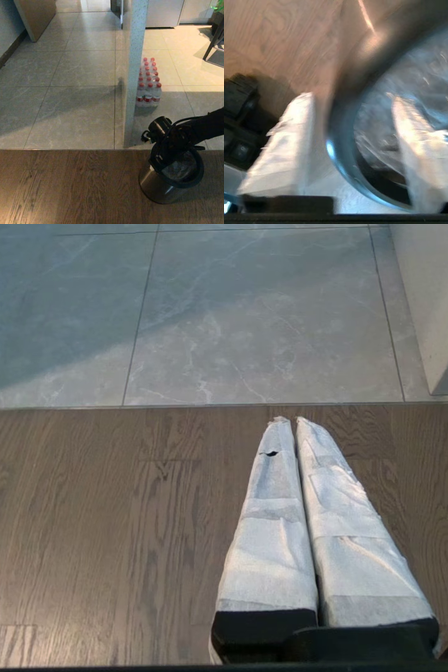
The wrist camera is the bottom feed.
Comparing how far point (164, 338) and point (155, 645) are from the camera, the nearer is point (155, 645).
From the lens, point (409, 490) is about seven hundred fifty-three millimetres away.
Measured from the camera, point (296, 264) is one thousand ninety millimetres away.
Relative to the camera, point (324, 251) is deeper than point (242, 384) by one hundred ninety-nine millimetres.
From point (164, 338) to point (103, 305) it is two hundred five millimetres.
